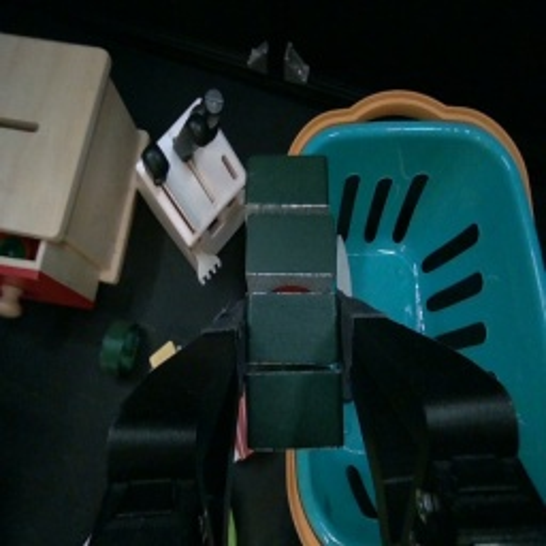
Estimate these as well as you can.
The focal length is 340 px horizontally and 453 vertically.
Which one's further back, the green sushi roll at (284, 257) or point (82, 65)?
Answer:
point (82, 65)
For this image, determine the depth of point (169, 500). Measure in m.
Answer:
approx. 0.068 meters
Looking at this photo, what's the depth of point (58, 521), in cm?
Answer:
approx. 33.1 centimeters
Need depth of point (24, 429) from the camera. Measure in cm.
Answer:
approx. 35.3 centimeters
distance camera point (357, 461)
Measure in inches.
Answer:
approx. 12.7 inches
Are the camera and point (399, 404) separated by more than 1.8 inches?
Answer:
yes
